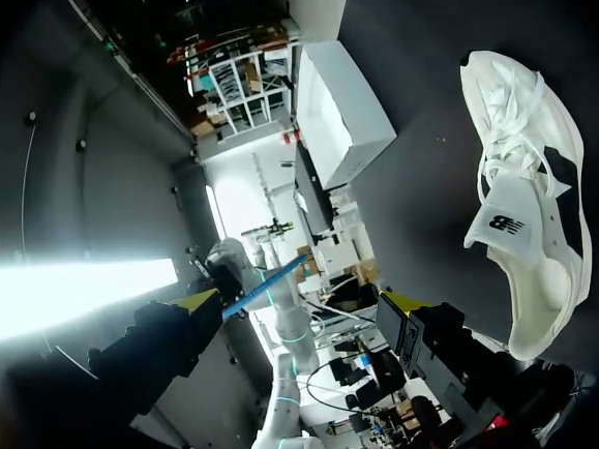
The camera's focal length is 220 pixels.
Estimate the camera's range to the point at (311, 209).
A) 2.01 m
B) 1.28 m
C) 3.16 m
D) 4.97 m
A) 2.01 m
Between the point at (205, 129) and the point at (178, 265), which is nearer the lens?
A) the point at (205, 129)
B) the point at (178, 265)
B) the point at (178, 265)
What's the camera's distance to the point at (393, 359)?
A) 2.11 m
B) 1.33 m
A) 2.11 m
What's the depth of the point at (297, 177) in this frame?
A) 1.15 m
B) 2.20 m
B) 2.20 m
